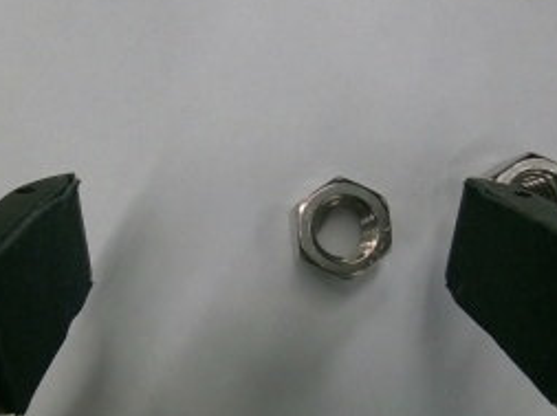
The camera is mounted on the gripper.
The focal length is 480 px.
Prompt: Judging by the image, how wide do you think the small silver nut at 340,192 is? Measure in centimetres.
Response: 2.0 cm

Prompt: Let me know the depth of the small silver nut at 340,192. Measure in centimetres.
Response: 10.6 cm

